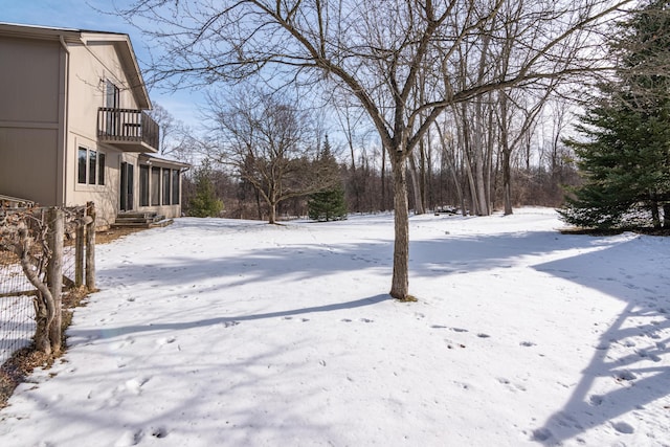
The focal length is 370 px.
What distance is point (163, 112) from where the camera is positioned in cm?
3578

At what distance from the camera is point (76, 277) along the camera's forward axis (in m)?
4.78

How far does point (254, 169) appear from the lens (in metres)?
16.0

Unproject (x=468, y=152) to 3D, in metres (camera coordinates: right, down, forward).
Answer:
(6.99, -3.73, 19.28)

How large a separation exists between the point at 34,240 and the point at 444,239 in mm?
9620

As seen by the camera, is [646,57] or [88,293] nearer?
[646,57]

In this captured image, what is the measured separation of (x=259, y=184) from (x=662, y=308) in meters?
14.0

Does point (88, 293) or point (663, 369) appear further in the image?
point (88, 293)

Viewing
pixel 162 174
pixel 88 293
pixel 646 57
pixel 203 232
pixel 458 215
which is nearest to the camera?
pixel 646 57

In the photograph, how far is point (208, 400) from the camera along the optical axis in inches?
96.9

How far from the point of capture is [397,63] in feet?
13.8

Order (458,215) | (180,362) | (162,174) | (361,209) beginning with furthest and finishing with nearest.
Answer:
(361,209) > (458,215) > (162,174) > (180,362)

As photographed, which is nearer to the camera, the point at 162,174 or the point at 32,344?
the point at 32,344

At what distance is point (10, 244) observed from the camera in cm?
270

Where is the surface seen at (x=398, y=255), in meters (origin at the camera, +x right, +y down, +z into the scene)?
(0.81, 0.41, 4.68)

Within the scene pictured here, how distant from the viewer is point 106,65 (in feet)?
39.0

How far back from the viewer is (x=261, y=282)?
17.9 ft

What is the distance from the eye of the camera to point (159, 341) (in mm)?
3328

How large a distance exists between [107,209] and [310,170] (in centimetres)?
788

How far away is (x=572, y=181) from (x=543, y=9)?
130 ft

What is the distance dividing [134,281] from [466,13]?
5609mm

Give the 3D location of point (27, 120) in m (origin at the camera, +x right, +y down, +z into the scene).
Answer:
(-7.70, -2.57, 9.23)

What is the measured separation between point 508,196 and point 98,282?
18571 millimetres
